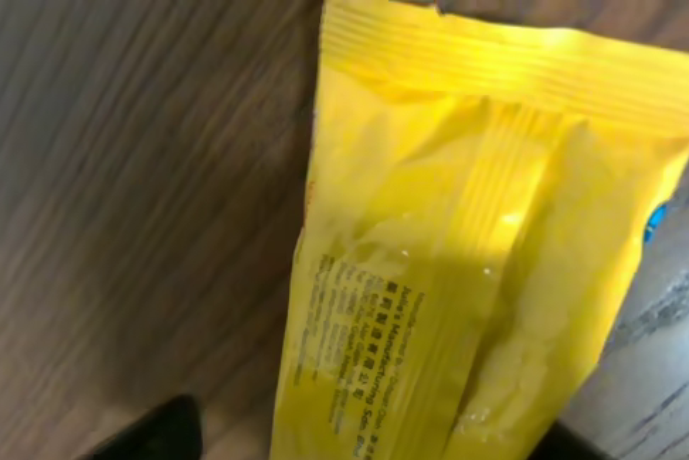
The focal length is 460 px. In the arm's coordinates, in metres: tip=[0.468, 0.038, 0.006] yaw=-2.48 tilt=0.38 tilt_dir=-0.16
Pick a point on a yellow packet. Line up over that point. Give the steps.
Yellow packet: pixel (508, 135)
Spot straight below the gripper: (342, 419)
Gap right in the picture ≈ 0.028 m
Gap up in the picture ≈ 0.057 m
Picture right, in the arm's axes = (cos(yaw), sin(yaw)) = (cos(-2.48), sin(-2.48)) = (-0.789, -0.614)
Picture up, in the arm's axes = (-sin(yaw), cos(yaw)) = (0.614, -0.789)
Move = gap right · picture right + gap up · picture up = 0.028 · (-0.789, -0.614) + 0.057 · (0.614, -0.789) = (0.013, -0.062) m
Goal = tip + move = (0.468, 0.038) + (0.013, -0.062) = (0.481, -0.024) m
Length of the move = √(0.013² + (-0.062)²) = 0.063 m
Already lined up (within 0.02 m)? 0.063 ≥ 0.02, so no
